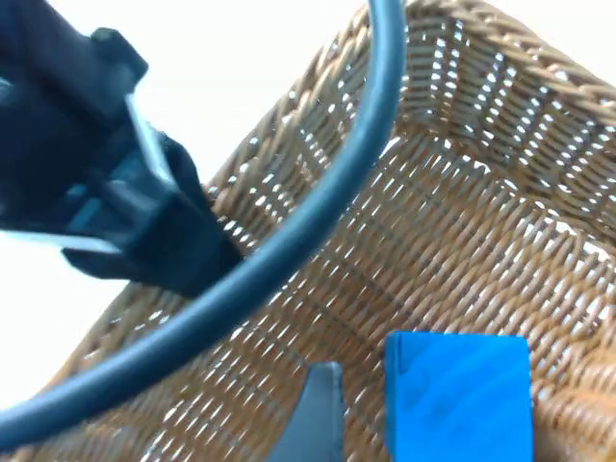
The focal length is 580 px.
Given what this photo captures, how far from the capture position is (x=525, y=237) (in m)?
0.297

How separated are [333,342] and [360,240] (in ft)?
0.174

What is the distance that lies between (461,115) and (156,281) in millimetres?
175

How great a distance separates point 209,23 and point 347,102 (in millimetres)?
257

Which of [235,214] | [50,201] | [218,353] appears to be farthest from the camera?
[218,353]

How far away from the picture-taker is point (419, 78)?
0.283m

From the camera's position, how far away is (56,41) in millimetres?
147

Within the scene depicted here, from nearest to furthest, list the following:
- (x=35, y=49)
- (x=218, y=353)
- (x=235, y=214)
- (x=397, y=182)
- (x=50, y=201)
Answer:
(x=35, y=49), (x=50, y=201), (x=235, y=214), (x=218, y=353), (x=397, y=182)

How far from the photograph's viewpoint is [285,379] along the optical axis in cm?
27.9

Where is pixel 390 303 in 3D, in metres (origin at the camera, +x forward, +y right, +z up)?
(0.289, 0.041, -0.028)

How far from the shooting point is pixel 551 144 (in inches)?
10.52

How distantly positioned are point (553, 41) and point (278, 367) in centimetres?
32.4

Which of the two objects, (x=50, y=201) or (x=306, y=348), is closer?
(x=50, y=201)

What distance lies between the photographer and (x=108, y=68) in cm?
16.0

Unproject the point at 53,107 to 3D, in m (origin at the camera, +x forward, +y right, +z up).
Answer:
(0.153, -0.066, 0.036)

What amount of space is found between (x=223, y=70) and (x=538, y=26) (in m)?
0.238

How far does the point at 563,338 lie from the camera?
0.922 ft

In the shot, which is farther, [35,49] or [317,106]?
[317,106]

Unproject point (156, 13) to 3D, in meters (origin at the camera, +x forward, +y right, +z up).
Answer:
(0.479, -0.122, 0.189)

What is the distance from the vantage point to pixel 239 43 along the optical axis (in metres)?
0.461

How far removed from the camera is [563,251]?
0.961 ft

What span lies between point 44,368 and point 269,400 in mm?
177
